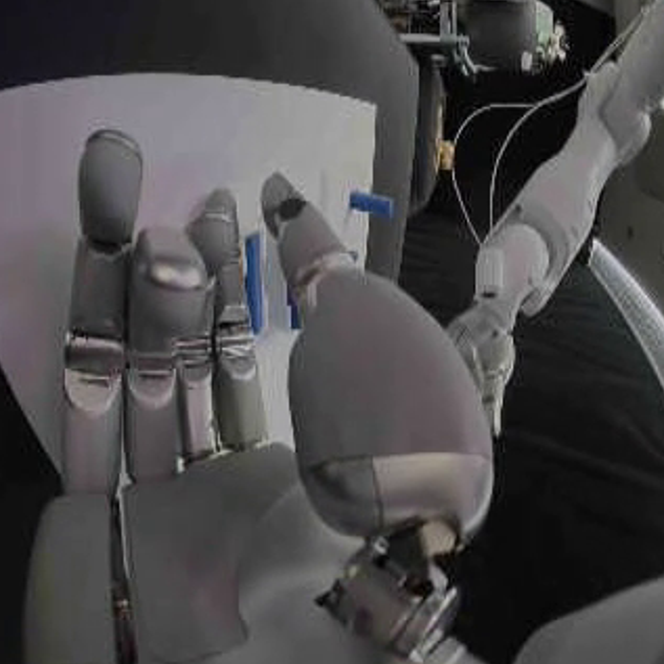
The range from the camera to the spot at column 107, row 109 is 6.2 centimetres.
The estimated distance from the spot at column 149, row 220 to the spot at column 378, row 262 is 43.9 centimetres.
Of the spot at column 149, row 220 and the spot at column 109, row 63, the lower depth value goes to the spot at column 109, row 63.
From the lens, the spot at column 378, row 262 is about 49.8 centimetres away.
